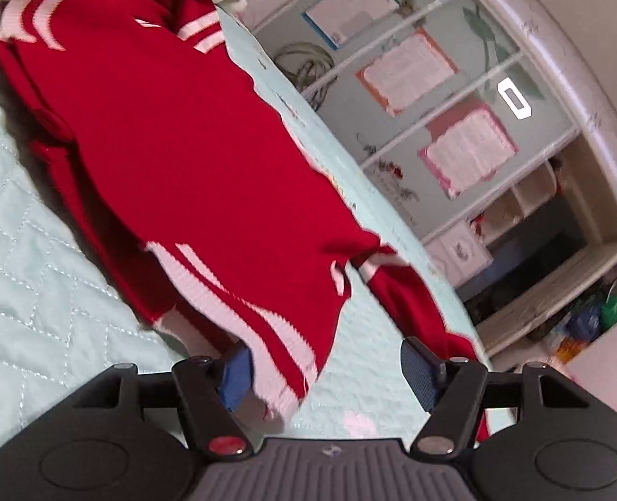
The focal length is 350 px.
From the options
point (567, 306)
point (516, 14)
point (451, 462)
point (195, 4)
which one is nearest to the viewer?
point (451, 462)

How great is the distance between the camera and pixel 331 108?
2.381m

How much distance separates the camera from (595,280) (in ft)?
7.087

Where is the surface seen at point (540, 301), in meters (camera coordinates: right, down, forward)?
(1.950, 0.419, 2.494)

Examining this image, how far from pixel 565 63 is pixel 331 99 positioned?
185.5cm

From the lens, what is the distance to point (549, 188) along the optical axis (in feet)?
7.664

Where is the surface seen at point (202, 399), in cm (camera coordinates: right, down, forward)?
(-2.4, 3.3, 7.2)

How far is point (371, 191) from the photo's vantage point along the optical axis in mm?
1226

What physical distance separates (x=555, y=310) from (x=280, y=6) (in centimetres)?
314.6

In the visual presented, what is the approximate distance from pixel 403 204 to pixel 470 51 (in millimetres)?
1272

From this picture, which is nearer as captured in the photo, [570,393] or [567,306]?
[570,393]

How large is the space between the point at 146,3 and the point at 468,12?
2.560 metres

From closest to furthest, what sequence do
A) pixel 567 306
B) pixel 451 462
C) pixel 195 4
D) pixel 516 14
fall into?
pixel 451 462
pixel 195 4
pixel 516 14
pixel 567 306

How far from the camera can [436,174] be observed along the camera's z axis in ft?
7.566

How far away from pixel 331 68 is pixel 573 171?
7.154 ft

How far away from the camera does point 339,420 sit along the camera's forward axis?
202mm

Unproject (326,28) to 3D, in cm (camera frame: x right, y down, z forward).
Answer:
(10.5, -164.2, 223.1)

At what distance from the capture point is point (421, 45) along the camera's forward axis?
2.135m

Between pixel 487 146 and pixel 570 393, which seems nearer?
pixel 570 393

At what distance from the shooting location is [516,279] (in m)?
3.354

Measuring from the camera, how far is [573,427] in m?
0.048

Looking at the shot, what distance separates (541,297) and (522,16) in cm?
232.8

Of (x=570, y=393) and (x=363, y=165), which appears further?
(x=363, y=165)
